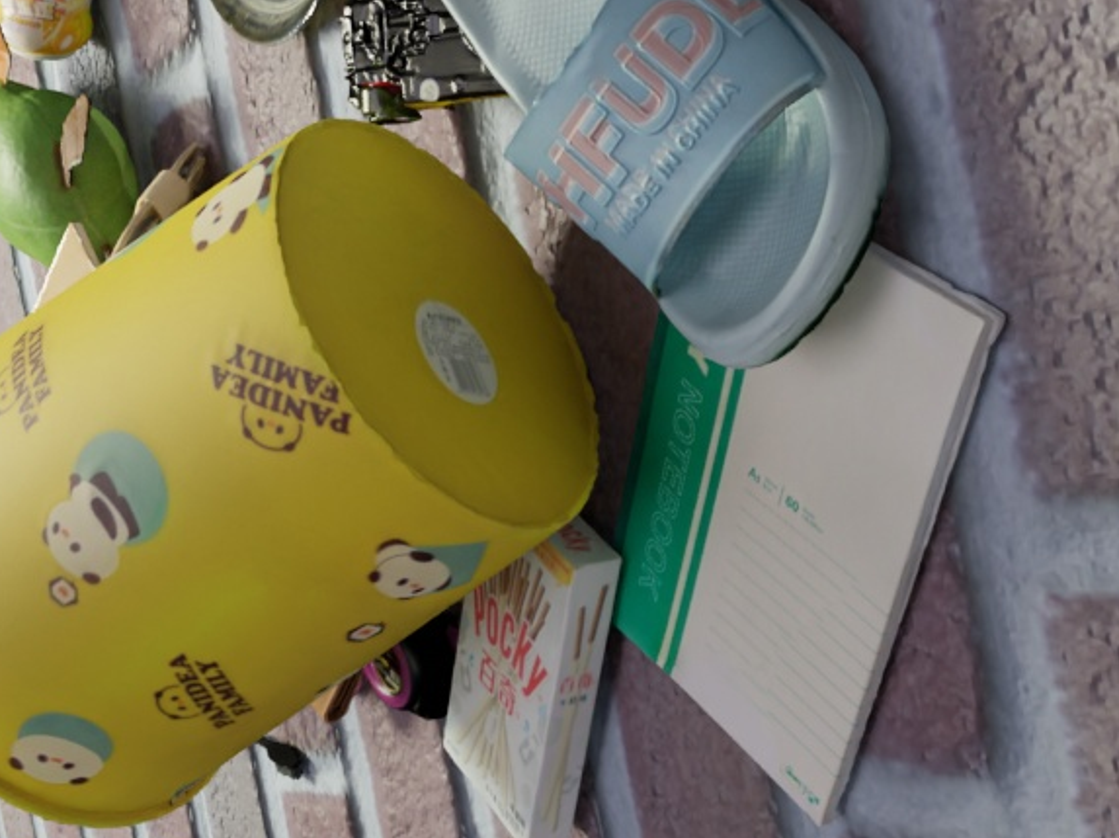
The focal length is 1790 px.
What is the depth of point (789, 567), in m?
0.656
